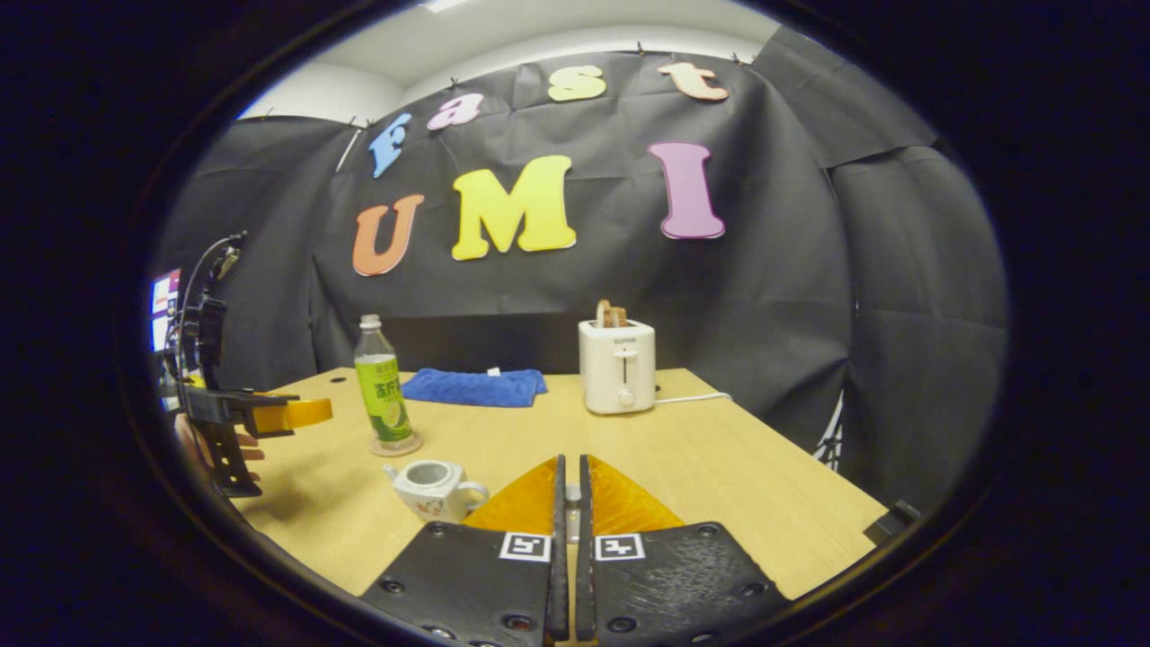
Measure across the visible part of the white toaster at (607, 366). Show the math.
Real size ≈ 13.4 cm
Opposite edges: (579, 368), (655, 365)
Size in pixels = √((655 − 579)² + (368 − 365)²) = 76 px
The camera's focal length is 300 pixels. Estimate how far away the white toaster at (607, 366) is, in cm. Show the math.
Distance = focal length × real size ÷ size in pixels = 300 × 13.4 ÷ 76 = 52.9 cm
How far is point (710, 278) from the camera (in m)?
0.668
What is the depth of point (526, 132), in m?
0.687
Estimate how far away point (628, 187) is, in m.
0.647
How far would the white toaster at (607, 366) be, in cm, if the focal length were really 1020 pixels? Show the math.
Distance = focal length × real size ÷ size in pixels = 1020 × 13.4 ÷ 76 = 179.8 cm
